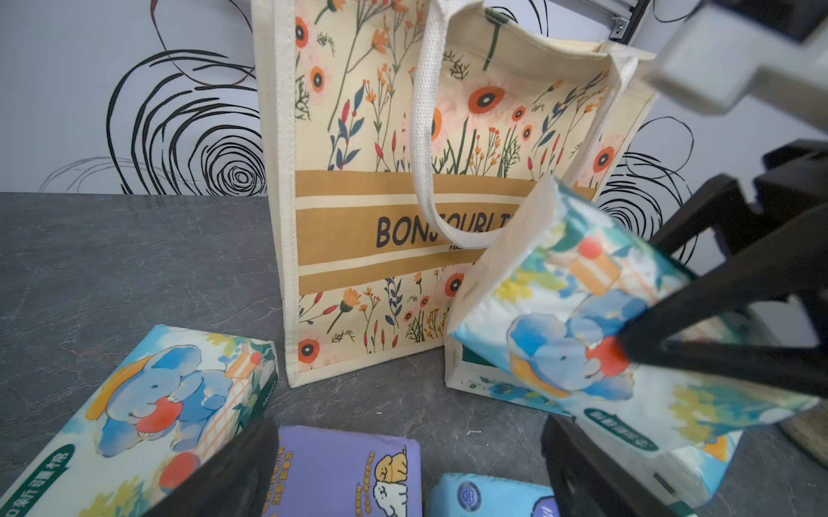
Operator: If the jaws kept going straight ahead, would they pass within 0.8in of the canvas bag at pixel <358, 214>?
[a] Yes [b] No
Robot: [b]
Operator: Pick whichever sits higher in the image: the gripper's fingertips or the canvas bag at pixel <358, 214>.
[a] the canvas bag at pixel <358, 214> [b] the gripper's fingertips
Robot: [a]
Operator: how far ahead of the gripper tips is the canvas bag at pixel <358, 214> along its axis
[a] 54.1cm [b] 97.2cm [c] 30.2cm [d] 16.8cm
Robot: [d]
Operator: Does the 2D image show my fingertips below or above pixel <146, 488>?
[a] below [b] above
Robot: [b]
